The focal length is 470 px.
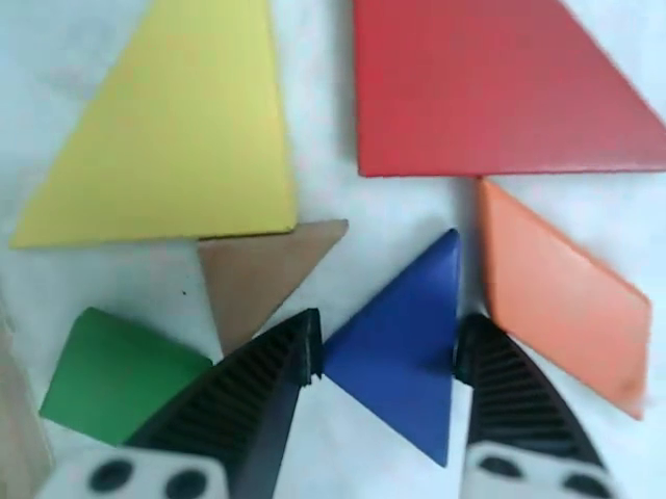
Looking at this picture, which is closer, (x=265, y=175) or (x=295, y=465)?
(x=265, y=175)

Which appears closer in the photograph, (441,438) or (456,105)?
(456,105)

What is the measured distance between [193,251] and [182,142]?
28 millimetres

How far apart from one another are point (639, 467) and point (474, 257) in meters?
0.085

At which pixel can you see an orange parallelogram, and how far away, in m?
(562, 296), 0.105 m

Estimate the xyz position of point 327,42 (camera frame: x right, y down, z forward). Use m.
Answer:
(0.000, -0.040, 0.095)

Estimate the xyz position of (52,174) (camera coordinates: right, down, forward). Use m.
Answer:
(-0.061, -0.015, 0.105)

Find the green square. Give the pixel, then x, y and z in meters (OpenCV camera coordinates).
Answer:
(116, 386), at (-0.055, 0.037, 0.124)

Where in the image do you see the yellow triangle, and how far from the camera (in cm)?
[178,136], 10.0 cm

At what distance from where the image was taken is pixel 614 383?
111 millimetres

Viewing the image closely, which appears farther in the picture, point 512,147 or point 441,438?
point 441,438

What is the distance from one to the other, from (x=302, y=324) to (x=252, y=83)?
0.056 metres

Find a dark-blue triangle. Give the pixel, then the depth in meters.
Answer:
(411, 344), 0.119 meters

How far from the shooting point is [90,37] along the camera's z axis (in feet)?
0.322

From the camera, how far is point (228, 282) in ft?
0.372

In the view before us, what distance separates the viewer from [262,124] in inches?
3.87

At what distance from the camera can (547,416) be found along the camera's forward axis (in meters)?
0.086

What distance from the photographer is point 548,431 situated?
0.083 metres

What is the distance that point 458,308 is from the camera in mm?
119

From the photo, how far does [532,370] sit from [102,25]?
4.46 inches

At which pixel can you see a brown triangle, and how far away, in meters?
(265,274), 0.112 meters

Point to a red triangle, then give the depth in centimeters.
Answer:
[489,84], 9.0 centimeters

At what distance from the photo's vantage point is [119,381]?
0.123m
